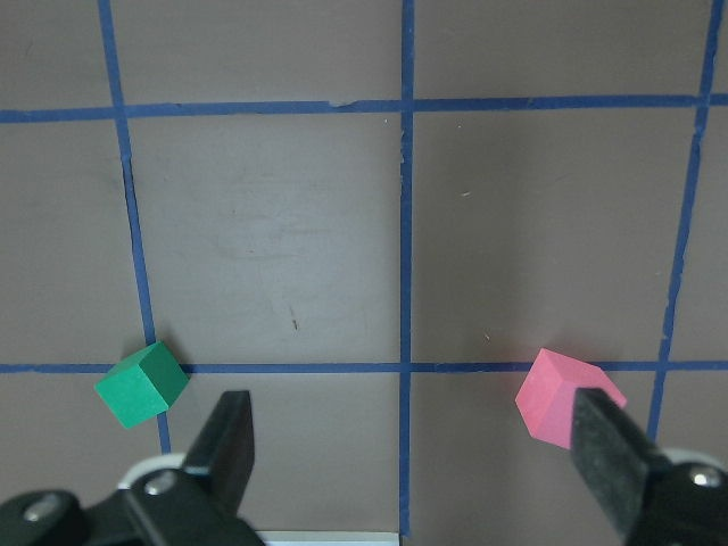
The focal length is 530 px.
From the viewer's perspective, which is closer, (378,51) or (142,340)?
(378,51)

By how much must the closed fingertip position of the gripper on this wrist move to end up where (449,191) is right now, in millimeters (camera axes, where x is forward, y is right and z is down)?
(293, 54, -107)

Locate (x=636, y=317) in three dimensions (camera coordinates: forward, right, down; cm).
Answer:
(47.9, 23.7, 4.2)

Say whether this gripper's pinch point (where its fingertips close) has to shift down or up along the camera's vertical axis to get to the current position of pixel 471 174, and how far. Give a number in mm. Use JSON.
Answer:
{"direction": "up", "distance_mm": 120}

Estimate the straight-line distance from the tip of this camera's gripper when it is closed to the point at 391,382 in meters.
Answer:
0.351

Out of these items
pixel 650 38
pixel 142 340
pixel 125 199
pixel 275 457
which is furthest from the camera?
pixel 275 457

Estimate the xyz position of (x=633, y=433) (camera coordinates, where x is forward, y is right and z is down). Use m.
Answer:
(0.116, 0.057, 0.036)

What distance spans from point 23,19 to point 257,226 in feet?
0.804

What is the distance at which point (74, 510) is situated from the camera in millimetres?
94

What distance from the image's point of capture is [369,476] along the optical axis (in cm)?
53.3

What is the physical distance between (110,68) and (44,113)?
0.070m

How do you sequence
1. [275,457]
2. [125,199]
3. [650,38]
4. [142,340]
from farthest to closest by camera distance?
[275,457]
[142,340]
[125,199]
[650,38]

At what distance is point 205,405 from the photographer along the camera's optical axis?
516 millimetres

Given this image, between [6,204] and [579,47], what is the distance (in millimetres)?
500

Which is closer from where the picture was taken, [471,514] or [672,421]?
[672,421]

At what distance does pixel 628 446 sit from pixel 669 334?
0.429 meters

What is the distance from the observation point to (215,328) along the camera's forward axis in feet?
1.617

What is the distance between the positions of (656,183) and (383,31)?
258mm

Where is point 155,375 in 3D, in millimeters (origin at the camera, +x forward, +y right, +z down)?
(461, -189, 90)

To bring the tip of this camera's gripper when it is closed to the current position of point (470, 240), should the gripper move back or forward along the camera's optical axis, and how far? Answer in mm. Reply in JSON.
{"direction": "forward", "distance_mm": 304}

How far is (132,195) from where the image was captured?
1.508 ft

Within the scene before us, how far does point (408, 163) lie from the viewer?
0.446m

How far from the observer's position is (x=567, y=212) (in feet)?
1.489

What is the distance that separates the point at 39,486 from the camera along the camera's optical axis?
0.548m

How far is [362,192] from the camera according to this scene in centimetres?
45.4

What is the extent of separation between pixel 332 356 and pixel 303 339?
0.032 metres

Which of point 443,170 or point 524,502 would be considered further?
point 524,502
